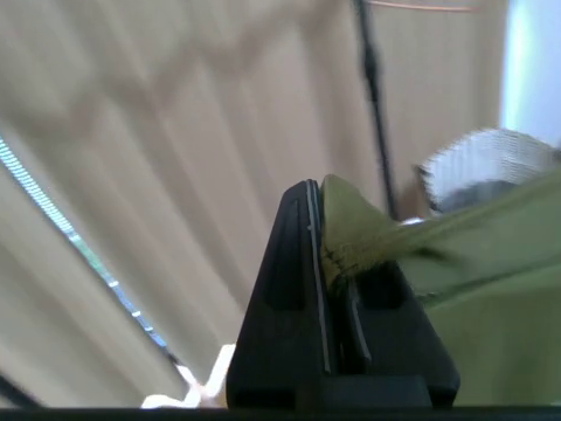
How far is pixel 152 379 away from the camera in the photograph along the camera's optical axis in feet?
3.450

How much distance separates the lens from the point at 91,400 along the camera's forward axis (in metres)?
0.970

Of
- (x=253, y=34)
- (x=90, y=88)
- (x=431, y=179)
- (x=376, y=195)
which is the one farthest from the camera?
(x=376, y=195)

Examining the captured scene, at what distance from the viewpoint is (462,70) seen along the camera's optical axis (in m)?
1.143

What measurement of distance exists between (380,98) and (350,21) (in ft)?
1.058

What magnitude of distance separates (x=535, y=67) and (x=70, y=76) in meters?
1.277

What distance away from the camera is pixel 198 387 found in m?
1.130

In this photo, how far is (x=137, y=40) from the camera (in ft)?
2.281

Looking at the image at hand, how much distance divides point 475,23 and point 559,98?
364 mm

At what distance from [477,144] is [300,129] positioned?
473 mm

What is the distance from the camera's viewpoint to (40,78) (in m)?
0.653

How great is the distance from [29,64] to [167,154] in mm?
278

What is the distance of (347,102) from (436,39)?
0.332 m

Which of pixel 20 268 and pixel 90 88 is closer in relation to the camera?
pixel 90 88

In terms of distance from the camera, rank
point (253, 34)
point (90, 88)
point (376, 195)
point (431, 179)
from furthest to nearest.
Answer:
1. point (376, 195)
2. point (431, 179)
3. point (253, 34)
4. point (90, 88)

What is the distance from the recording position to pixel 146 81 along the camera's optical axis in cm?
73.7

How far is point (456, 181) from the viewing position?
1019 millimetres

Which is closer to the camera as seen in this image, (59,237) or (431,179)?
(59,237)

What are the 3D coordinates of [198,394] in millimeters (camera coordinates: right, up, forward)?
(-243, -541, 1132)

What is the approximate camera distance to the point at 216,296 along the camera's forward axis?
1.036 m

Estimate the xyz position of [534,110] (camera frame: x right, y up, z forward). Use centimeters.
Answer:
(83.8, 33.1, 124.4)

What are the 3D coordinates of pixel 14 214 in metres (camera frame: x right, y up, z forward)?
(-0.486, -0.007, 0.709)
